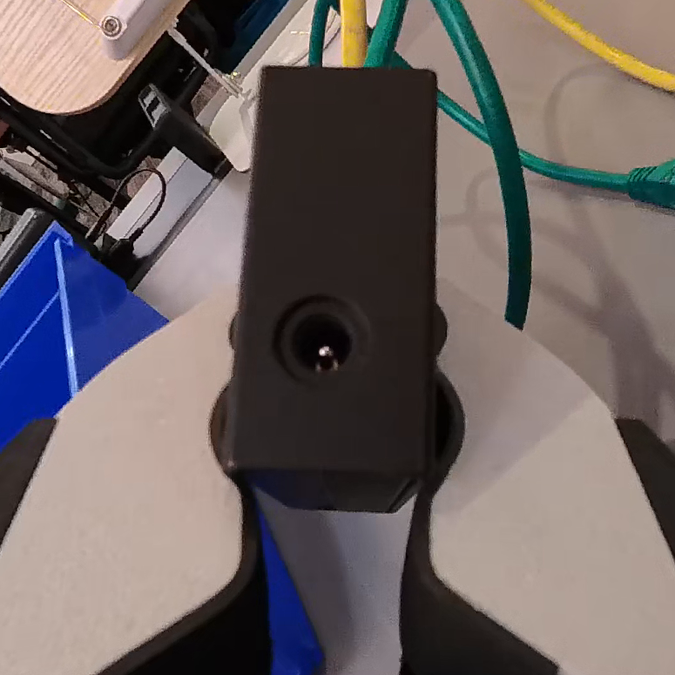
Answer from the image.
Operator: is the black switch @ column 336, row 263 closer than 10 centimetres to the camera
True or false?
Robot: true
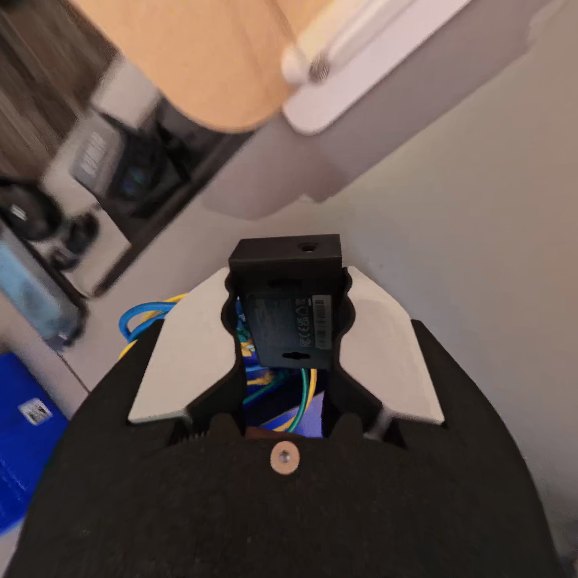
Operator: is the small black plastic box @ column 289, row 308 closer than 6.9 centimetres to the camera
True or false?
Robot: false
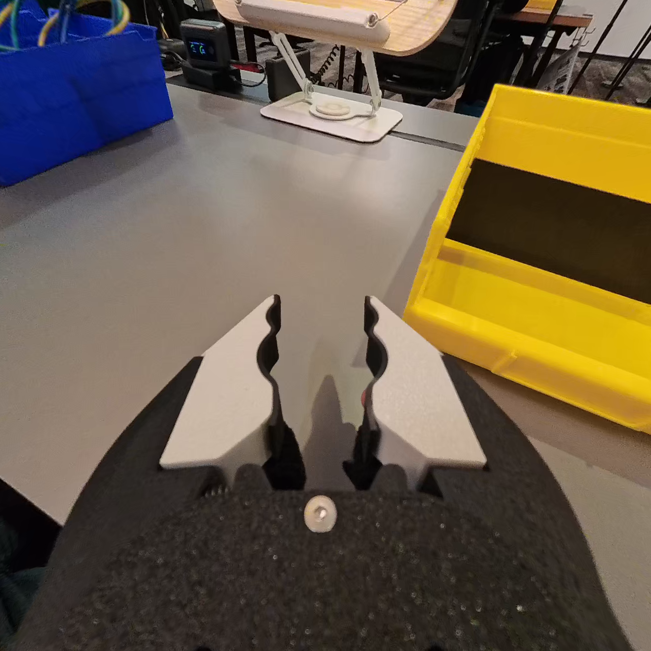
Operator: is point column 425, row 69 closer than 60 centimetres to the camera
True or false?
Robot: false
